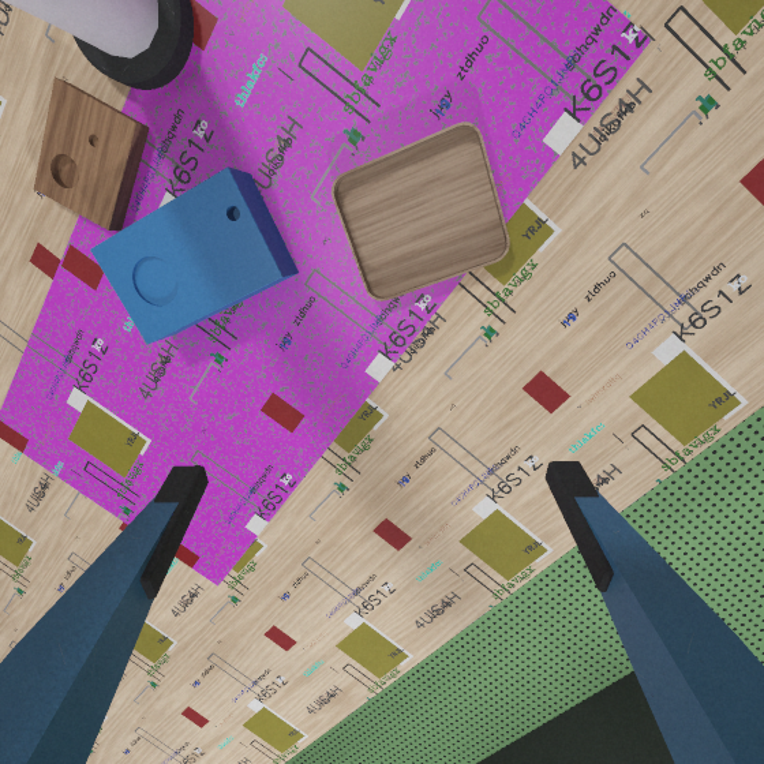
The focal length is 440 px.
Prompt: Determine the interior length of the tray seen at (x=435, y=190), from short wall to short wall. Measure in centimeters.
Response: approximately 11.3 centimetres

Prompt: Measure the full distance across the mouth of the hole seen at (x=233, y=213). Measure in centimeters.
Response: approximately 1.1 centimetres

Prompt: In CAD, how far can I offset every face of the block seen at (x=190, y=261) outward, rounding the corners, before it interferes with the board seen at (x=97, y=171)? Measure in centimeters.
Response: approximately 1.3 centimetres

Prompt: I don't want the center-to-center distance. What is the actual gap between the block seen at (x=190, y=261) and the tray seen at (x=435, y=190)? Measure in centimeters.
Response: approximately 5.2 centimetres

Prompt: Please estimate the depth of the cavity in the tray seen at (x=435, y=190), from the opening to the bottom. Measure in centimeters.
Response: approximately 1.2 centimetres

